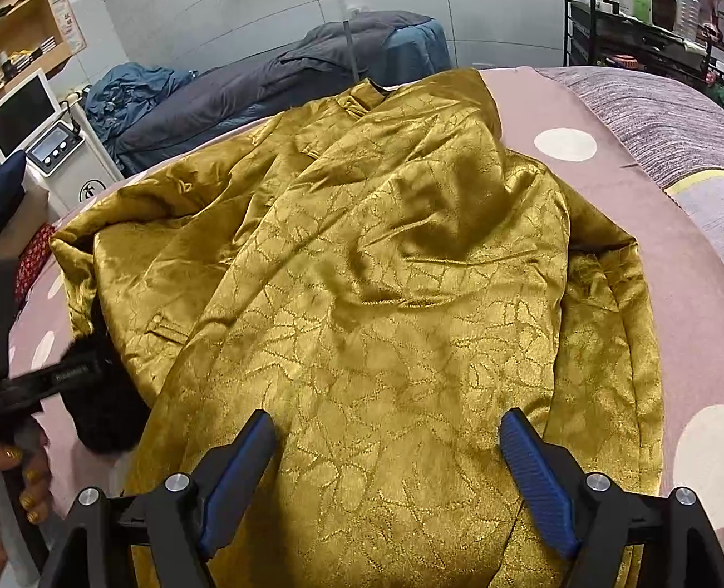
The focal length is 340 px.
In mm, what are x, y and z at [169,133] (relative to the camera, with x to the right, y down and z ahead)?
(-828, -698, 1182)

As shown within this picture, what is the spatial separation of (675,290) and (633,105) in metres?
0.264

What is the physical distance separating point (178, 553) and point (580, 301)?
20.0 cm

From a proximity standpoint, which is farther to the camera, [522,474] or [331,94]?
[331,94]

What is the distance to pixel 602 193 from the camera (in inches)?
8.96

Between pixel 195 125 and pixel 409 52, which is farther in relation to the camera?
pixel 195 125

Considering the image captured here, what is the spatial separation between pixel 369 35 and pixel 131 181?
0.714 metres

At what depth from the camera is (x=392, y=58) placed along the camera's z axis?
789 mm

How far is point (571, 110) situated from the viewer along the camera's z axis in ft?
1.017

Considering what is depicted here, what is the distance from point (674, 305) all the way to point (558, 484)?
177mm

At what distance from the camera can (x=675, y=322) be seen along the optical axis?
0.474ft

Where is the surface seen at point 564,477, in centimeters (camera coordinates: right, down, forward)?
(5.2, 4.7, 6.8)

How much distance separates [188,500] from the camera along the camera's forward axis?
65 millimetres

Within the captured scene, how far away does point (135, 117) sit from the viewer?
1338mm

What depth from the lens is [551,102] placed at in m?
0.336

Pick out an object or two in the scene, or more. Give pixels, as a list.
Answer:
- gold jacket [388,305]
- dotted bedspread [720,305]

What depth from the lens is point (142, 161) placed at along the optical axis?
53.22 inches

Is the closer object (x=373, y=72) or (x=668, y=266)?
(x=668, y=266)
